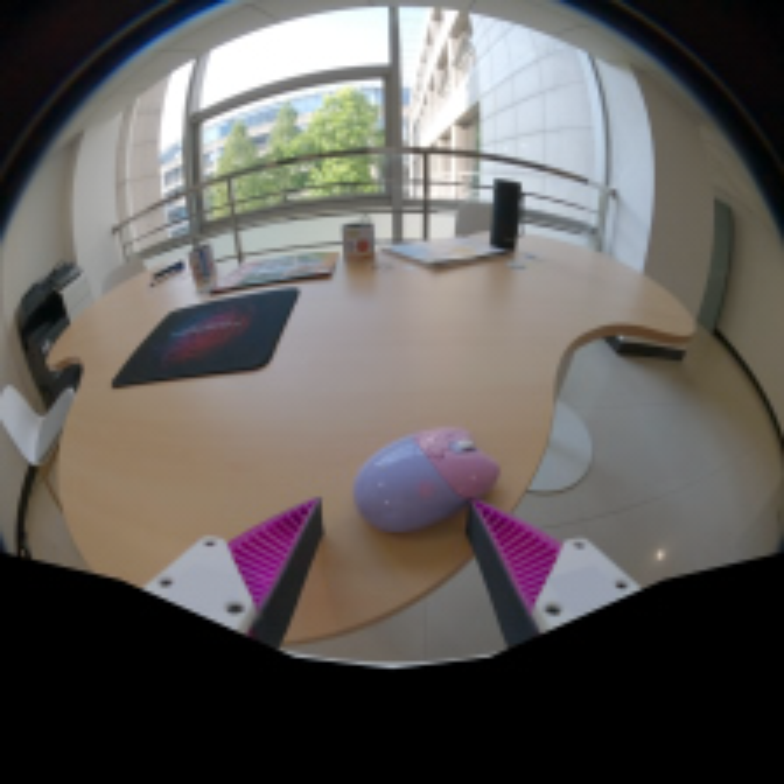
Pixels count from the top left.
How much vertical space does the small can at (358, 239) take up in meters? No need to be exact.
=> It's 0.08 m tall.
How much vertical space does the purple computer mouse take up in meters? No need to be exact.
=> Its top is 0.04 m up.
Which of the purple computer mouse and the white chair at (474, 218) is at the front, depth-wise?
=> It looks like the purple computer mouse is nearer.
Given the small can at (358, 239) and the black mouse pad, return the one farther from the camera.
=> the small can
